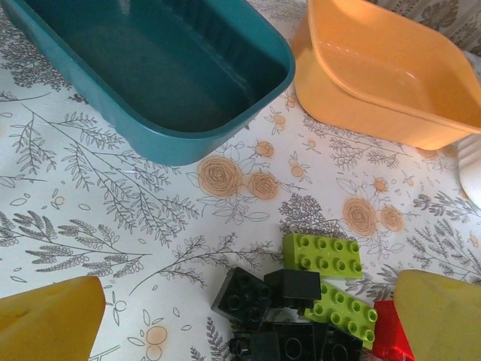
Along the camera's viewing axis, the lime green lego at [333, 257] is 9.4 inches out.
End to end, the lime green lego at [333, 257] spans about 2.6 inches.
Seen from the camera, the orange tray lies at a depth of 15.9 inches.
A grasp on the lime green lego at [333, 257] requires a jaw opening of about 1.2 inches.
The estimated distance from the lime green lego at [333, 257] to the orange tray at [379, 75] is 11.5 inches.
